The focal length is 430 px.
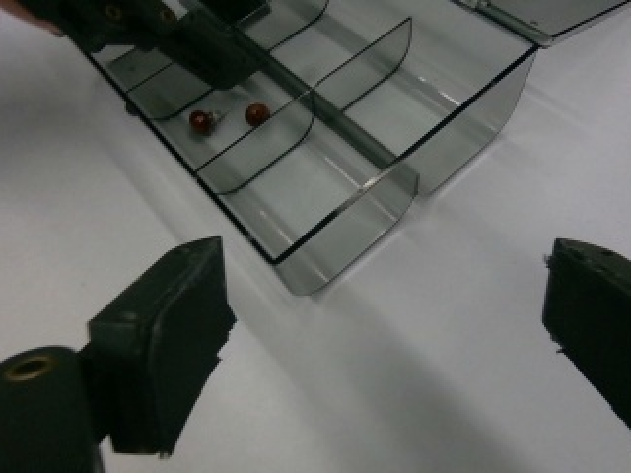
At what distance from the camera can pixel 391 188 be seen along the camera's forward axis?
0.142 m

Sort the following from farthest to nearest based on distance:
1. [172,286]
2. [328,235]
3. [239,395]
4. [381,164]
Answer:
1. [381,164]
2. [239,395]
3. [328,235]
4. [172,286]

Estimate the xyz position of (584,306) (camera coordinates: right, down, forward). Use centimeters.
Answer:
(4.8, 1.2, 7.2)

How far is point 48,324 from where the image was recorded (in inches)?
6.96

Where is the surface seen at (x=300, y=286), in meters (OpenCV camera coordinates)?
(-0.005, 0.017, 0.148)

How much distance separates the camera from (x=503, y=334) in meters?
0.147

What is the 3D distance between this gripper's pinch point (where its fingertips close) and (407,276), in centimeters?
5.4

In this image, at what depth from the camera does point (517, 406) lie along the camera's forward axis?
5.37 inches

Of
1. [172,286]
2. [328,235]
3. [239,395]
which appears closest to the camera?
[172,286]

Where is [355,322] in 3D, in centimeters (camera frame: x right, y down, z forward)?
(1.5, 3.2, 15.7)

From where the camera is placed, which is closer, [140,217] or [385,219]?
[385,219]

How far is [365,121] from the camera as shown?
197 mm

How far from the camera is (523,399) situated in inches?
5.40

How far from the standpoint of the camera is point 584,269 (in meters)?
0.072

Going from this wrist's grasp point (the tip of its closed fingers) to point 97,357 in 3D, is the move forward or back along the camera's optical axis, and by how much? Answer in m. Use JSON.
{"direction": "back", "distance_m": 0.050}

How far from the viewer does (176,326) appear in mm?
67

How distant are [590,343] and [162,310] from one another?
0.070 meters

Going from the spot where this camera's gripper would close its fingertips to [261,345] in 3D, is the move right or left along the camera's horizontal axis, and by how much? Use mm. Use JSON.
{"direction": "left", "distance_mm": 38}

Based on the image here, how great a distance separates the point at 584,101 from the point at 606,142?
0.024 meters

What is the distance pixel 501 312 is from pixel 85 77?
0.239 metres

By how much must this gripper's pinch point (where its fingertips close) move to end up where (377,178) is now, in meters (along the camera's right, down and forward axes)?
(0.001, -0.024, 0.019)

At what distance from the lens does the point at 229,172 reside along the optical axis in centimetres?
17.8

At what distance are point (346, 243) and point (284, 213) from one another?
0.129 ft

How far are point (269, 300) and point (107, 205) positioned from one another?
90 mm

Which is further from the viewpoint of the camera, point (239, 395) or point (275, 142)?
point (275, 142)

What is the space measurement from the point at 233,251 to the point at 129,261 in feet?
0.145

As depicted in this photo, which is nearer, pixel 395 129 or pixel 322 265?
pixel 322 265
